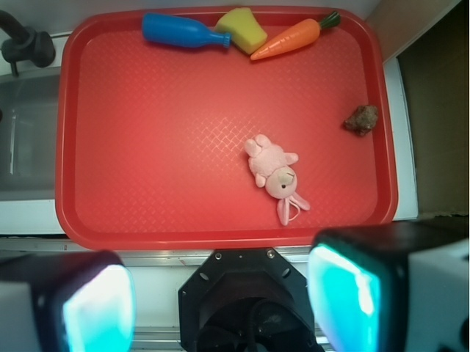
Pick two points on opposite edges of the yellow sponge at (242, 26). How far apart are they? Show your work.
Real size ≈ 6.2 cm
Opposite edges: (225, 13), (264, 43)
Size in pixels = sqrt((264 - 225)^2 + (43 - 13)^2) = 49 px
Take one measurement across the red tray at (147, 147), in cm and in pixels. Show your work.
Real size ≈ 42.4 cm
Opposite edges: (57, 130), (390, 129)
Size in pixels = sqrt((390 - 57)^2 + (130 - 129)^2) = 333 px
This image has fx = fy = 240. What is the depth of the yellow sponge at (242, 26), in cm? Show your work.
Distance from the camera = focal length * real size / size in pixels = 240 * 6.2 / 49 = 30.4 cm
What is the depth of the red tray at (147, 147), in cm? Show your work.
Distance from the camera = focal length * real size / size in pixels = 240 * 42.4 / 333 = 30.6 cm
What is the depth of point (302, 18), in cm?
31.2
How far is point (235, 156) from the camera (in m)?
0.309
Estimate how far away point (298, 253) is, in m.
0.298
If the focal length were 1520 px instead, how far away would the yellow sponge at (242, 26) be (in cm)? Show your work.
Distance from the camera = focal length * real size / size in pixels = 1520 * 6.2 / 49 = 192.3 cm
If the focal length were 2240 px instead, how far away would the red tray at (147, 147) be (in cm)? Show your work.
Distance from the camera = focal length * real size / size in pixels = 2240 * 42.4 / 333 = 285.2 cm
